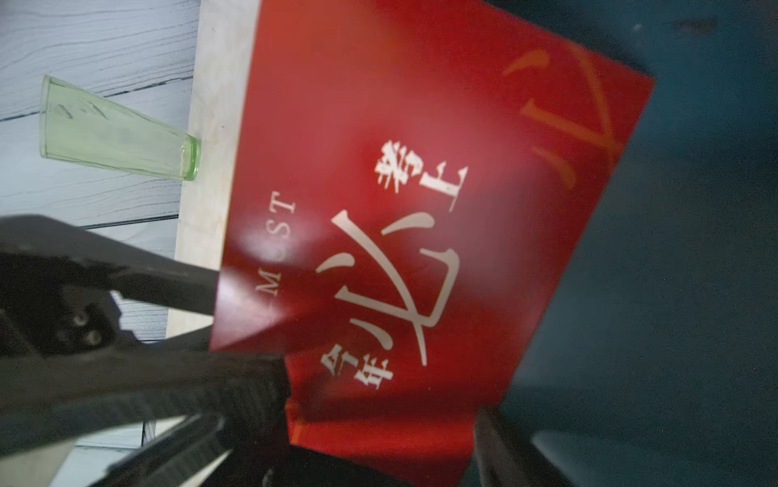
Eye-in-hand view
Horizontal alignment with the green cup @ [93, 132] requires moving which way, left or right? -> left
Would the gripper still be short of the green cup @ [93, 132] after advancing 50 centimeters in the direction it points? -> No.
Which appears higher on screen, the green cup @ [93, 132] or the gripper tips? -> The green cup @ [93, 132].
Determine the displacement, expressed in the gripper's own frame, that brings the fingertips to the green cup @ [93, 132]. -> 32.2 centimeters left, then 6.5 centimeters up, then 25.7 centimeters forward.
